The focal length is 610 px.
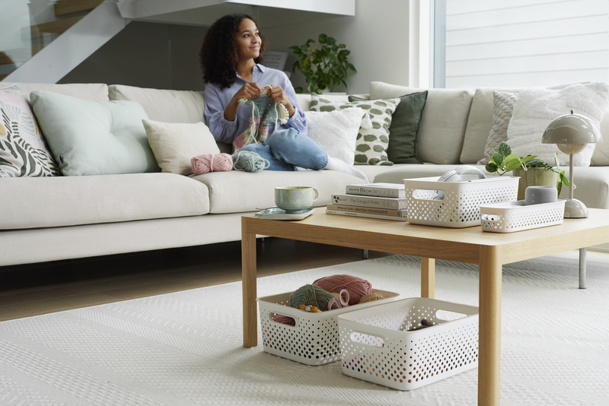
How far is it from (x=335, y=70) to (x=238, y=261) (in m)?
2.26

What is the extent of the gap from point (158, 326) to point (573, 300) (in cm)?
145

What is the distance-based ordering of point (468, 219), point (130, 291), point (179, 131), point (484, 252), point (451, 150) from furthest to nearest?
point (451, 150) > point (179, 131) > point (130, 291) > point (468, 219) > point (484, 252)

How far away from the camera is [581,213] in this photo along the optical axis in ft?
5.15

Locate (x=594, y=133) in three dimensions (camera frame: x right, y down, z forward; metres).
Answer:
(0.74, -0.18, 1.54)

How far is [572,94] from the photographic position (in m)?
2.92

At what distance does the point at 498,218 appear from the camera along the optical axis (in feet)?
4.27

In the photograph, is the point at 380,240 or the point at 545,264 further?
the point at 545,264

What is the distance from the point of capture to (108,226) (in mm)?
2322

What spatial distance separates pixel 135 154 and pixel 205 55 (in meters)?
0.92

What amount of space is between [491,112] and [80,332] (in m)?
2.54

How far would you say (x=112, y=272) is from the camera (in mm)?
2838

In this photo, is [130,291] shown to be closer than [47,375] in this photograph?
No

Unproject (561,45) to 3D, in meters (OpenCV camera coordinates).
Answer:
(1.70, -1.04, 4.00)

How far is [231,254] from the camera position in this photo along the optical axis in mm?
3334

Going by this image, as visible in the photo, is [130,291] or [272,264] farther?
[272,264]

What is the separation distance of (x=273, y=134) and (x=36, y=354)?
5.66 ft

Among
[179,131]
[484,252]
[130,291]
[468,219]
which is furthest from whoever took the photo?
[179,131]

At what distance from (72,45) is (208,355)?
374 cm

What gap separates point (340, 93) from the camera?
4.66 metres

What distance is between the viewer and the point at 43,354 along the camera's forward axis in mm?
1651

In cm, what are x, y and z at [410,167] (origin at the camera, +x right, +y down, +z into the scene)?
(55, -18, 315)

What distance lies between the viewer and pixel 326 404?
130 centimetres
